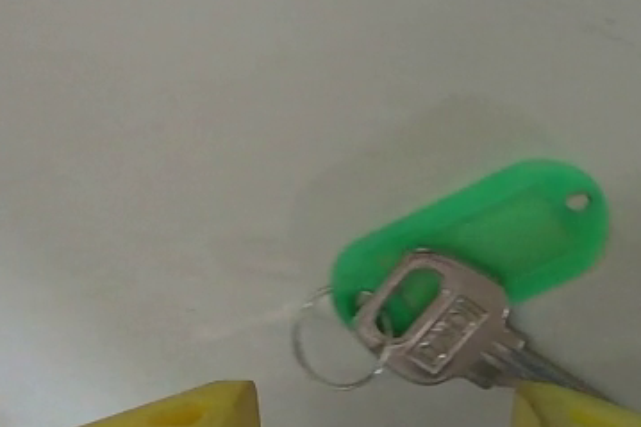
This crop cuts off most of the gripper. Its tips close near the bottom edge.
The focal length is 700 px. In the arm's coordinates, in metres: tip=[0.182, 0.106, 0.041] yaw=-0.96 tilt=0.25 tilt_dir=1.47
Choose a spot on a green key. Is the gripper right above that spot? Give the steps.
Green key: at (479, 247)
Going straight down, the gripper lands at: (417, 317)
Gap right in the picture ~ 0.011 m
Gap up in the picture ~ 0.013 m
Picture right, in the arm's axes = (cos(yaw), sin(yaw)) = (cos(-0.96), sin(-0.96)) = (0.574, -0.819)
Picture up, in the arm's axes = (-sin(yaw), cos(yaw)) = (0.819, 0.574)
Move = gap right * picture right + gap up * picture up = 0.011 * (0.574, -0.819) + 0.013 * (0.819, 0.574) = (0.017, -0.002) m
New position = tip + move = (0.182, 0.106) + (0.017, -0.002) = (0.199, 0.104) m
Distance to move = sqrt(0.017**2 + (-0.002)**2) = 0.017 m
Lined up (within 0.02 m)? 0.017 < 0.02, so yes
